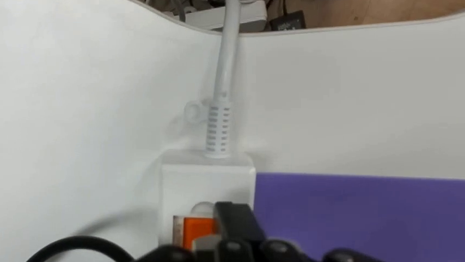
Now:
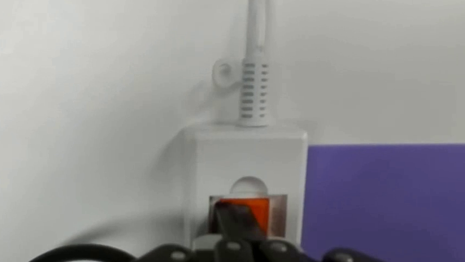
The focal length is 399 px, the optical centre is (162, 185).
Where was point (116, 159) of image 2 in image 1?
[110, 174]
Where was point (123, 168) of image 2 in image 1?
[115, 181]
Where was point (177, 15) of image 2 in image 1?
[161, 61]
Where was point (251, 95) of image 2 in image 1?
[215, 133]
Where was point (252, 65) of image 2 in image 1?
[216, 108]
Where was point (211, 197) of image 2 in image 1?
[175, 216]
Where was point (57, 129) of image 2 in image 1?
[63, 149]
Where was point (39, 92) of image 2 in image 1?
[49, 119]
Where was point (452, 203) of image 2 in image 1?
[391, 224]
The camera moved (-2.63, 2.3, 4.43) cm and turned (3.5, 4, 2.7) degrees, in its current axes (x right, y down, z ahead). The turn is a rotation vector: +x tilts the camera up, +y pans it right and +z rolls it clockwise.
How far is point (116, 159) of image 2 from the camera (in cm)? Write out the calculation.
Same point in image 1: (110, 174)
Lens distortion: small
With the camera's turn undone = (110, 174) rotated by (-3.5, -4, -2.7) degrees = (81, 202)
Parallax in y = 202 − 159 = 43 px
Pixels from centre = 202 − 185 = 17 px
Depth = (focal length × move down − pixels from centre × move ahead) ÷ parallax = (399 × 2.3 − 17 × 4.43) ÷ 43 = (917.7 − 75.31) ÷ 43 = 842.39 ÷ 43 = 19.6 cm
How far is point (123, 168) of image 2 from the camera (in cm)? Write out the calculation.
Same point in image 1: (115, 181)
Lens distortion: small
With the camera's turn undone = (115, 181) rotated by (-3.5, -4, -2.7) degrees = (87, 208)
Parallax in y = 208 − 168 = 40 px
Pixels from centre = 208 − 185 = 23 px
Depth = (focal length × move down − pixels from centre × move ahead) ÷ parallax = (399 × 2.3 − 23 × 4.43) ÷ 40 = (917.7 − 101.89) ÷ 40 = 815.81 ÷ 40 = 20.4 cm
